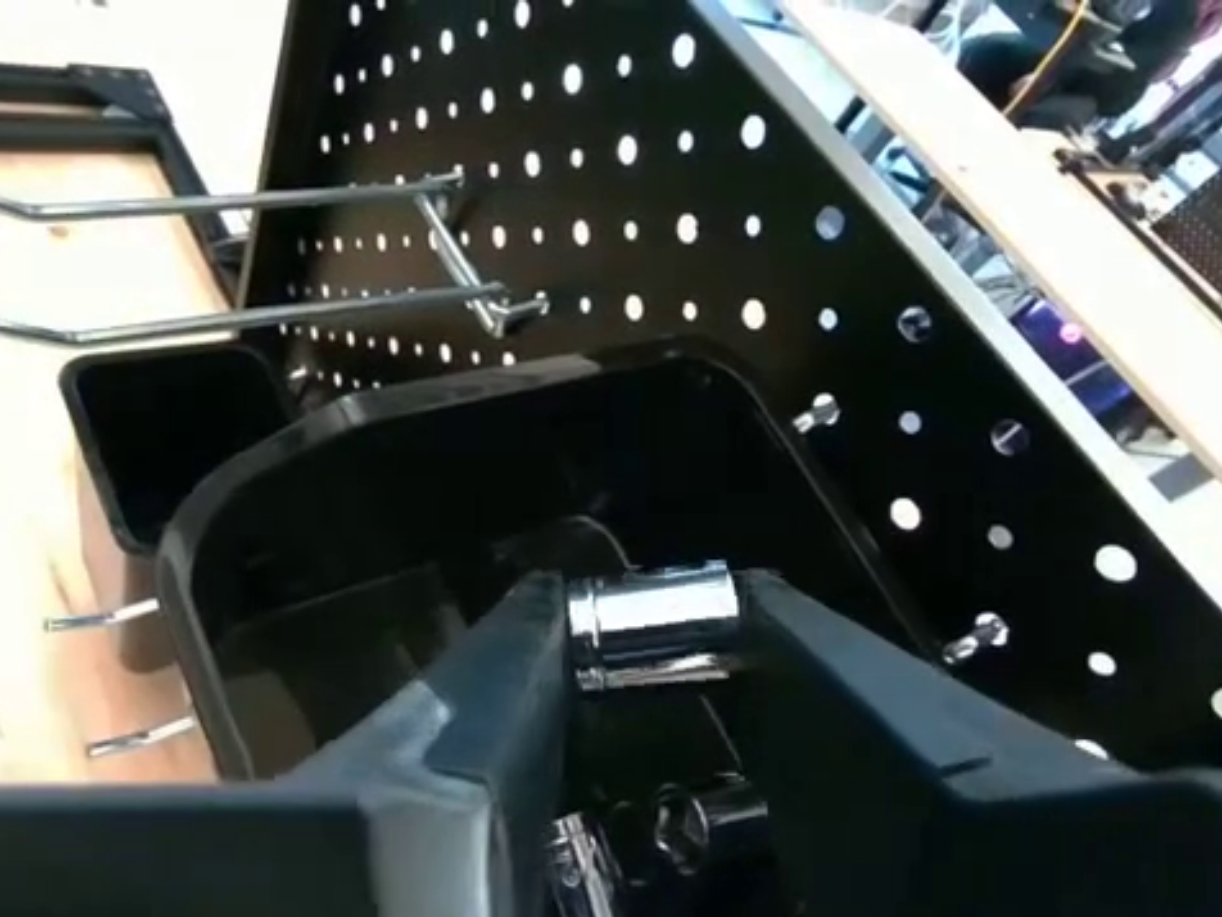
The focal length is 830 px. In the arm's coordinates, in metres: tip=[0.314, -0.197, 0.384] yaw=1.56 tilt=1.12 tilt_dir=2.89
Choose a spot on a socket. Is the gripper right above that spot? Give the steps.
Socket: at (655, 622)
Going straight down, the gripper lands at: (658, 608)
Gap right in the image ≈ -0.003 m
Gap up in the image ≈ -0.004 m
Image right, in the arm's axes = (cos(yaw), sin(yaw)) = (cos(1.56), sin(1.56)) = (0.011, 1.000)
Image up, in the arm's axes = (-sin(yaw), cos(yaw)) = (-1.000, 0.011)
Move = gap right * image right + gap up * image up = -0.003 * (0.011, 1.000) + (-0.004) * (-1.000, 0.011) = (0.004, -0.003) m
Target = tip + move = (0.314, -0.197) + (0.004, -0.003) = (0.318, -0.200) m
Length of the move = sqrt(0.004^2 + (-0.003)^2) = 0.005 m
Lined up (within 0.02 m)? 0.005 < 0.02, so yes
